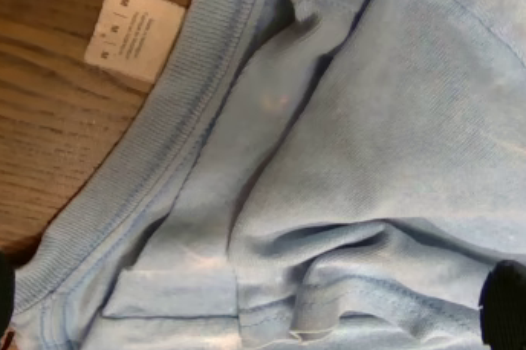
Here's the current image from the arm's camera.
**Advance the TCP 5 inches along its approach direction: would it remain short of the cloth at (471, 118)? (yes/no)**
No

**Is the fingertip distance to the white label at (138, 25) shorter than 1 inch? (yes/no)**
No

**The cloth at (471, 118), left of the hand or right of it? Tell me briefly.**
Going by the photo, right.

